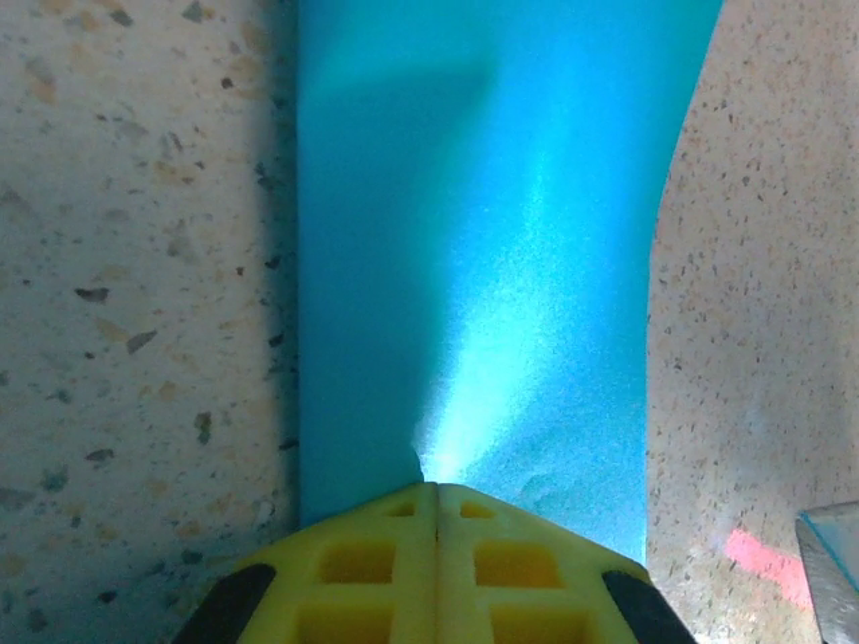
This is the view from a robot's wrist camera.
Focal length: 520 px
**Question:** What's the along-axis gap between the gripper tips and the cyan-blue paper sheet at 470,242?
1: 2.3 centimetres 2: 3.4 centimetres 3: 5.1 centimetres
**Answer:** 1

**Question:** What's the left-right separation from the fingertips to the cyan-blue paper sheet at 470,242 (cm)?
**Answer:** Right: 0.6 centimetres

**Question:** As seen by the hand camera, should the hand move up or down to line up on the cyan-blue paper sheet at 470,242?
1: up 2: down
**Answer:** 1

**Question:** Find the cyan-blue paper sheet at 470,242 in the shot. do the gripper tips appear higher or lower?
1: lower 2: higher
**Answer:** 1

